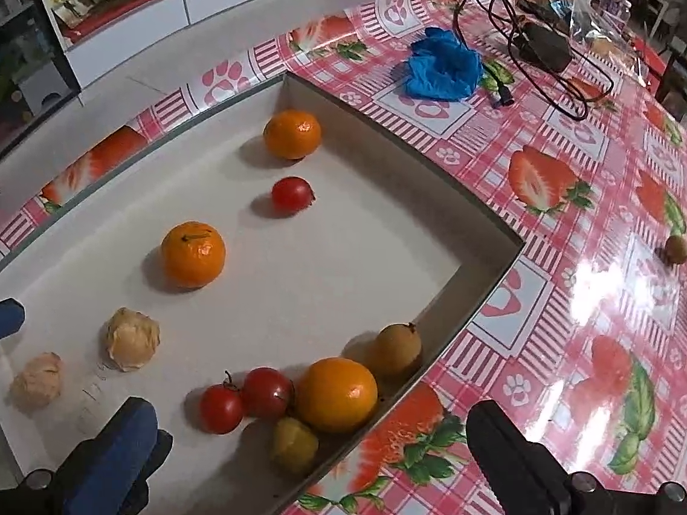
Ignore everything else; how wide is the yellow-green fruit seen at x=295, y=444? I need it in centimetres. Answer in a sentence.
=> From the image, the width of the yellow-green fruit seen at x=295, y=444 is estimated at 2.0 centimetres.
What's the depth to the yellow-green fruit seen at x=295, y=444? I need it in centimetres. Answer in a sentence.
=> The z-distance from the camera to the yellow-green fruit seen at x=295, y=444 is 14.9 centimetres.
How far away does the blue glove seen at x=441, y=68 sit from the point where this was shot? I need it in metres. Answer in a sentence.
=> The camera sees the blue glove seen at x=441, y=68 at a depth of 0.293 metres.
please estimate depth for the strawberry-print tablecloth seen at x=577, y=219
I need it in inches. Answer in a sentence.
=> Relative to the camera, the strawberry-print tablecloth seen at x=577, y=219 sits at a depth of 9.1 inches.
